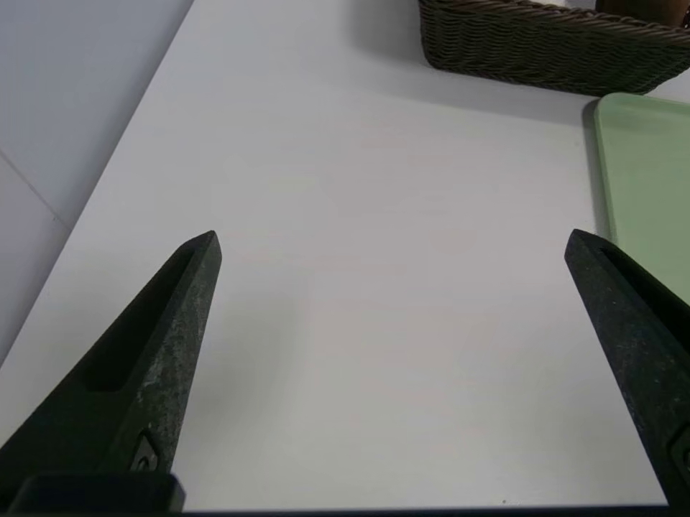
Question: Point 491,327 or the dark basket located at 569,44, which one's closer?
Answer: Point 491,327.

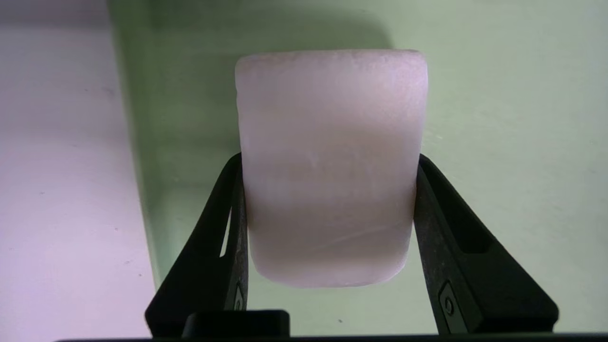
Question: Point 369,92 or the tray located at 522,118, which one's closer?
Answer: Point 369,92.

